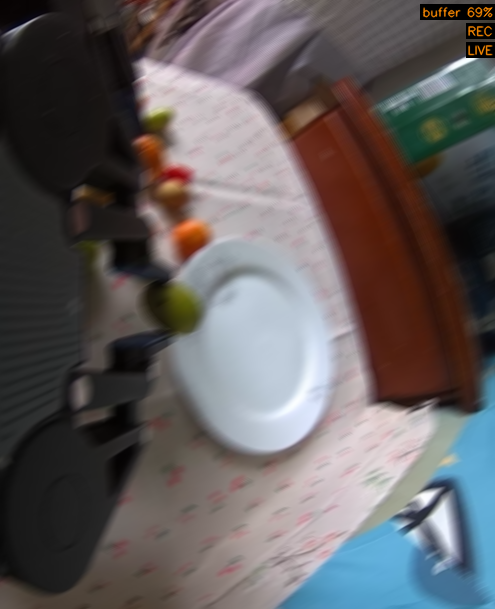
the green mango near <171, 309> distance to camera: 14 cm
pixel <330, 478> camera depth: 26 cm
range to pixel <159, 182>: 26 cm
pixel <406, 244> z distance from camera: 33 cm
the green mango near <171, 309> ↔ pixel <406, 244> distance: 32 cm
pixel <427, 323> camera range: 32 cm
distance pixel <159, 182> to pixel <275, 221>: 16 cm
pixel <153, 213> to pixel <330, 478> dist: 32 cm
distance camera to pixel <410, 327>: 34 cm
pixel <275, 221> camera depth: 36 cm
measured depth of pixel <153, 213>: 25 cm
